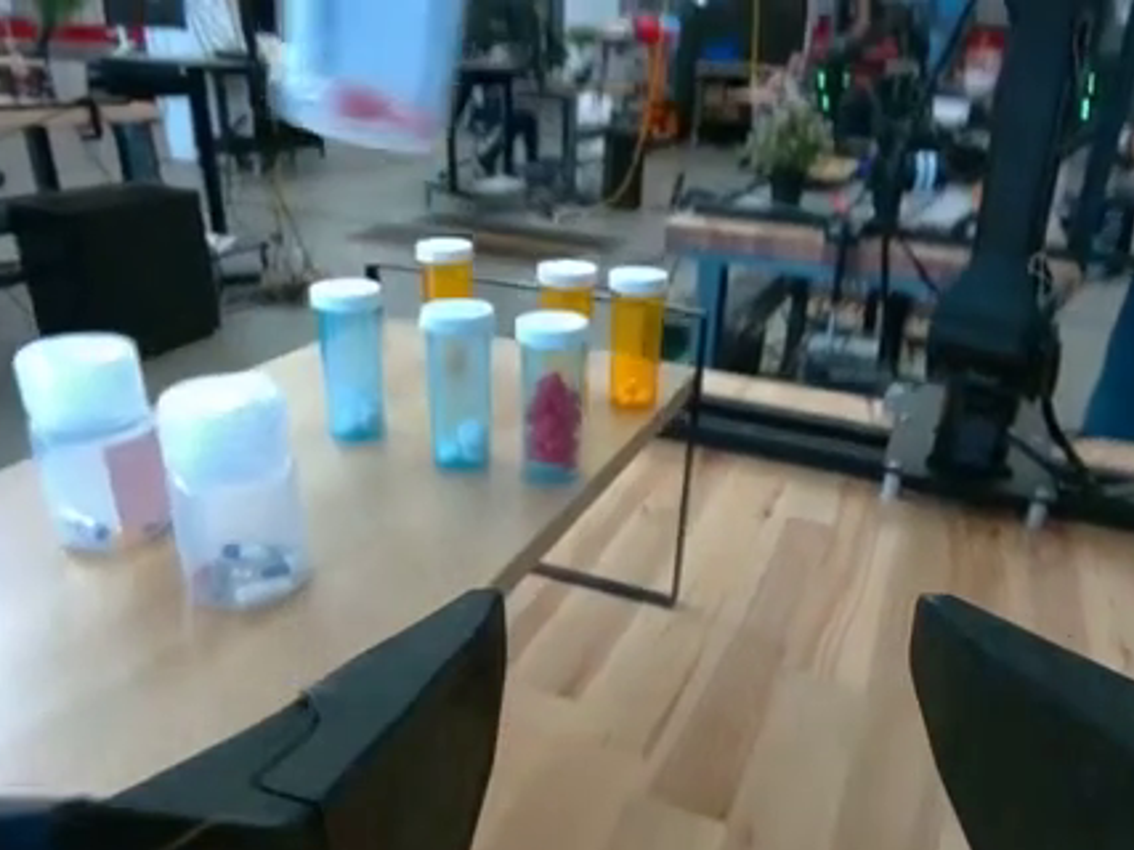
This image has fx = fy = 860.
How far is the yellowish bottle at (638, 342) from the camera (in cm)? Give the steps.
Actual size ≈ 6.5 cm
Opposite edges: (638, 266), (638, 407)
Apparent size = 407 − 266 = 141 px
Depth = focal length × actual size ÷ apparent size = 860 × 6.5 ÷ 141 = 39.6 cm
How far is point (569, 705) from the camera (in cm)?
43.3
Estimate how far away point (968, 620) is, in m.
0.096
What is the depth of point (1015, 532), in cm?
62.6
